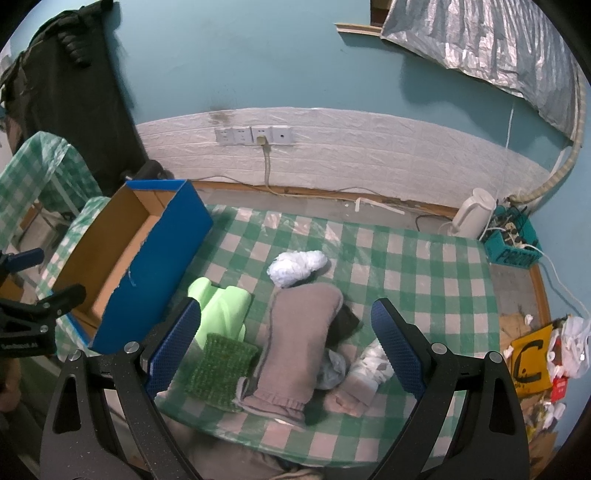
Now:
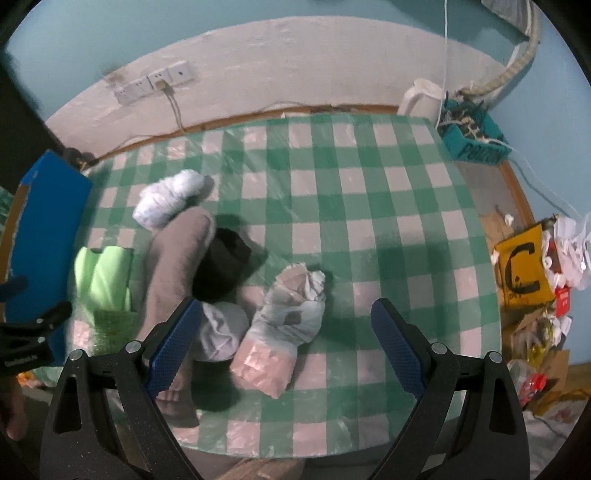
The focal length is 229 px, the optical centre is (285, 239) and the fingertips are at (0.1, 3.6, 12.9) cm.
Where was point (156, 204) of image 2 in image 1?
[293, 271]
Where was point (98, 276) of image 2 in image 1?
[219, 307]
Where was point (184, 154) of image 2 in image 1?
[308, 233]
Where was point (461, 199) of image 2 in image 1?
[489, 306]
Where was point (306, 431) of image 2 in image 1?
[366, 444]
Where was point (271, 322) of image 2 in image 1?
[369, 367]
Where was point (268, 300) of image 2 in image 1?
[369, 354]
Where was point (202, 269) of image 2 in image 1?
[331, 328]
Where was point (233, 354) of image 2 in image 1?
[337, 385]
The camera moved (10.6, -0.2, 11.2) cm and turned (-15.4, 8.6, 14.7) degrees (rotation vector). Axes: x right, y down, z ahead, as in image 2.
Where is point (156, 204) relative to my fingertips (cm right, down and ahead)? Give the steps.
Match in image 1: (293, 271)
Lens distortion: too large to triangulate
Estimated depth ~ 22.6 cm
Right of the camera ~ -14.5 cm
Down from the camera ~ -3.9 cm
Offset = (right, down, depth) - fingertips = (-14.5, -3.9, 22.6) - (0.1, 3.6, 12.9) = (-14.6, -7.5, 9.7) cm
Is that point where the fingertips would close? no
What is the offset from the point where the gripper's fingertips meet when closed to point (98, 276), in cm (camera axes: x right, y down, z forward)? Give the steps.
Match in image 1: (219, 307)
Lens distortion: too large to triangulate
Estimated depth ~ 21.0 cm
Right of the camera ~ -23.4 cm
Down from the camera ~ 4.6 cm
Offset = (right, down, depth) - fingertips = (-23.4, 4.6, 21.0) - (0.1, 3.6, 12.9) = (-23.5, 1.0, 8.1) cm
Is that point where the fingertips would close? no
